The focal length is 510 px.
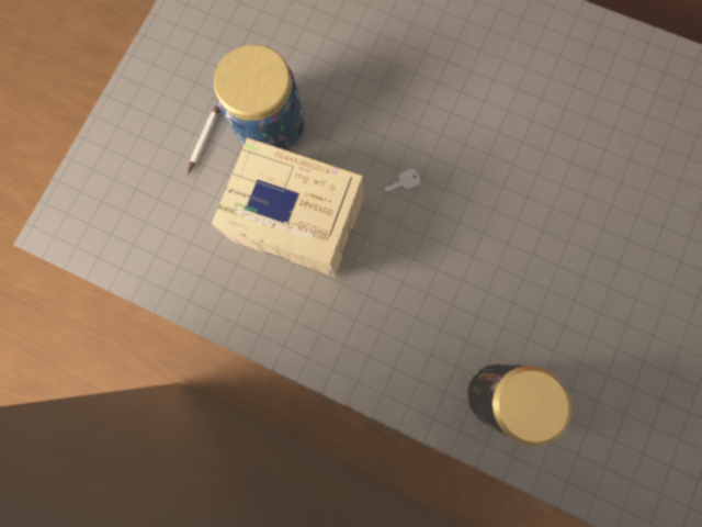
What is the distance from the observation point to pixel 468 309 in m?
0.570

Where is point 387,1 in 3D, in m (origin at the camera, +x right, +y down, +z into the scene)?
(0.046, -0.328, 0.642)

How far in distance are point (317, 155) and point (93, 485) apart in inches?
19.09

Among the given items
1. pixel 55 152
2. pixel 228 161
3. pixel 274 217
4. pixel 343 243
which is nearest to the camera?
pixel 274 217

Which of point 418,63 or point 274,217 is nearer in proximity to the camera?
point 274,217

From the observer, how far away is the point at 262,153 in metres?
0.528

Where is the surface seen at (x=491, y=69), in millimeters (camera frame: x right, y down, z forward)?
(171, -235, 620)

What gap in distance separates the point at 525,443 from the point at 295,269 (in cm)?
29.8

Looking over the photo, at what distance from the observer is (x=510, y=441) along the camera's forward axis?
54.3cm

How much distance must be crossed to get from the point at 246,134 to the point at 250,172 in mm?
56

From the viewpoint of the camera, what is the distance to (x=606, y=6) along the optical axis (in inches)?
35.92

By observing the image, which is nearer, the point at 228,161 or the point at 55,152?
the point at 228,161

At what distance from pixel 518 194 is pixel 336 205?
0.731ft

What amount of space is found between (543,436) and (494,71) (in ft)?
1.387

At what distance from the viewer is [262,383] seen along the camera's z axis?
1406 mm

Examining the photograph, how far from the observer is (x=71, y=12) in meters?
1.634

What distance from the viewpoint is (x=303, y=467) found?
3.763ft

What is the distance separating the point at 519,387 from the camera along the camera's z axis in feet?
1.427

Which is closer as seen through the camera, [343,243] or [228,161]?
[343,243]

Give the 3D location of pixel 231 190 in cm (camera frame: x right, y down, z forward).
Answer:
(-12.1, -7.4, 52.2)

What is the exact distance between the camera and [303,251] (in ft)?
1.666

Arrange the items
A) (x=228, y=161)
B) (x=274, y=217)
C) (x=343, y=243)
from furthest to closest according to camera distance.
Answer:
(x=228, y=161) > (x=343, y=243) > (x=274, y=217)

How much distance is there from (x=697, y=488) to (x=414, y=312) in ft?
1.117
